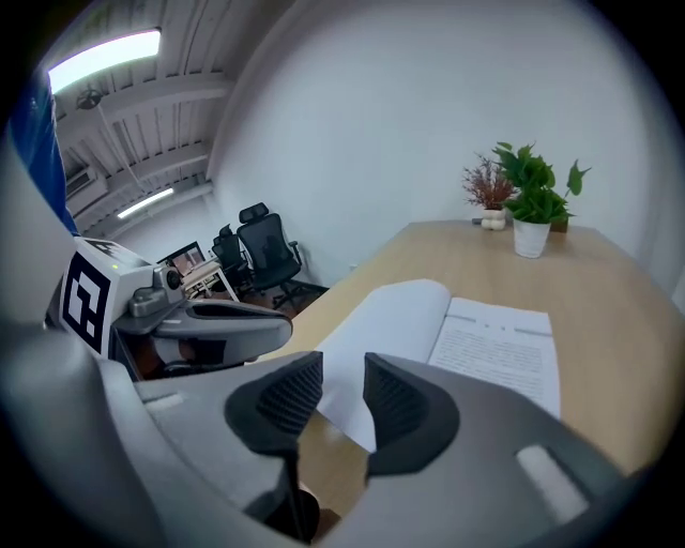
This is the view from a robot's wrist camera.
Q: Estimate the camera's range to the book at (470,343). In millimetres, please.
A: Maybe 174 mm.
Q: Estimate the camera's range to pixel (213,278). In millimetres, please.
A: Maybe 2676 mm.
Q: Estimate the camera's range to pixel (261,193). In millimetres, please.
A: Maybe 1748 mm.
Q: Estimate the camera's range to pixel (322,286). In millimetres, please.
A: Maybe 1870 mm.
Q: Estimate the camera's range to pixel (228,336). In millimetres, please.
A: Maybe 93 mm.
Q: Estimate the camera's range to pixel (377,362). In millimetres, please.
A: Maybe 90 mm.
